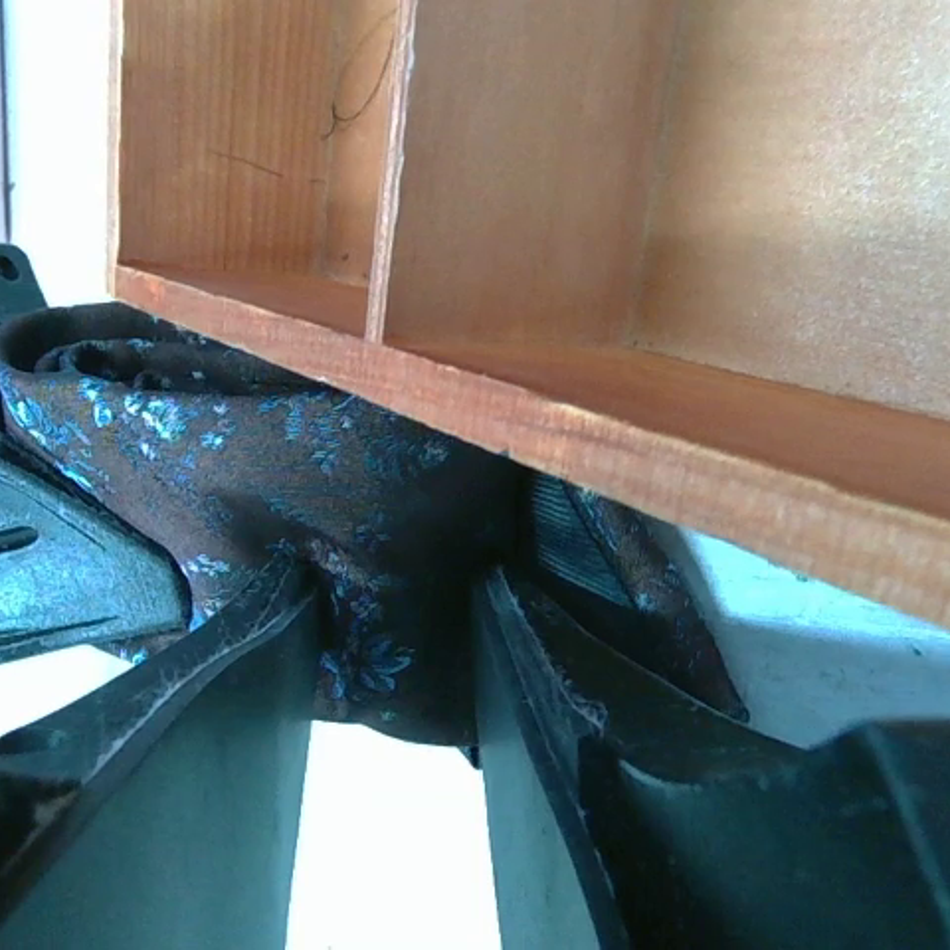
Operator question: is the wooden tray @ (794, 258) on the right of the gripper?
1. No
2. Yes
2
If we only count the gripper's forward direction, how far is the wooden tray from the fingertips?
0.5 centimetres
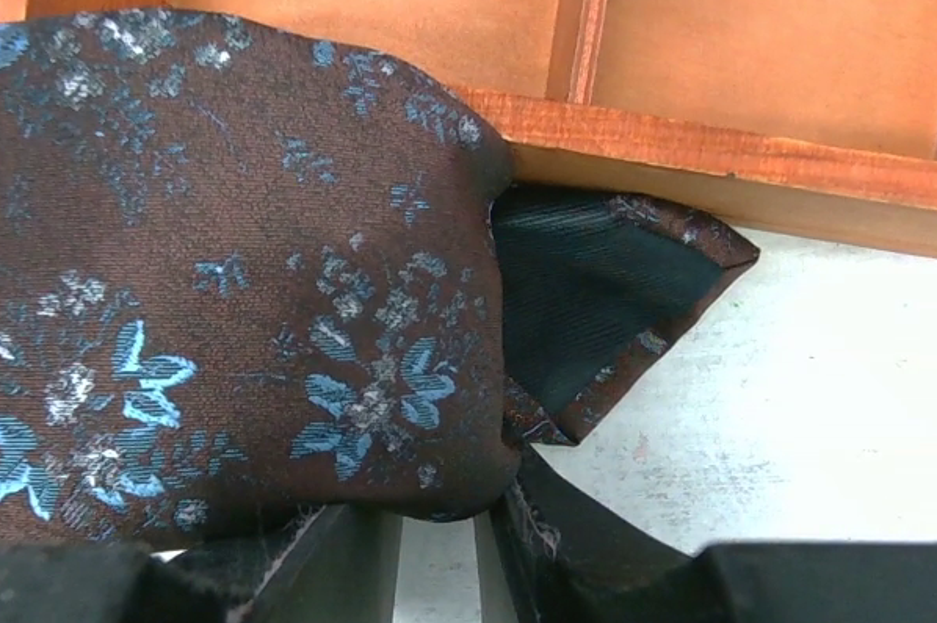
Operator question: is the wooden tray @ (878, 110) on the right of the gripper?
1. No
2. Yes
2
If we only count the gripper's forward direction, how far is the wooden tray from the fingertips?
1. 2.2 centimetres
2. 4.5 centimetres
2
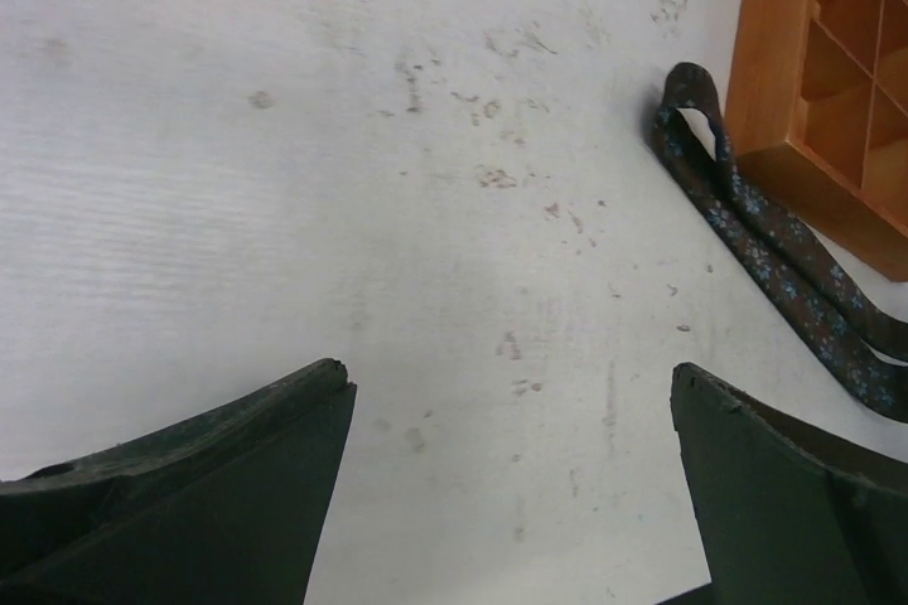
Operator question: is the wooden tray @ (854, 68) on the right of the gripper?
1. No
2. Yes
2
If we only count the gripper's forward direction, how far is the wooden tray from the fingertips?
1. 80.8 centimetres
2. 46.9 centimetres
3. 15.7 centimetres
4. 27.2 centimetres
4
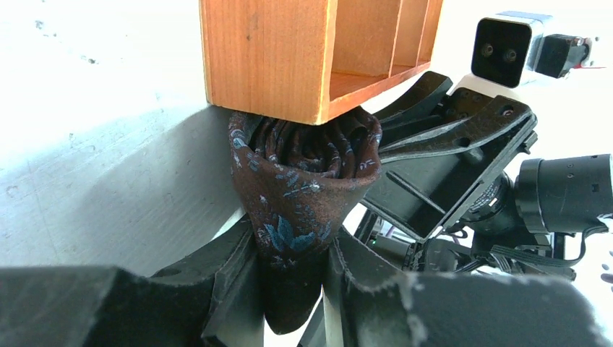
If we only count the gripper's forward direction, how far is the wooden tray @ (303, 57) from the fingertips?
0.8 centimetres
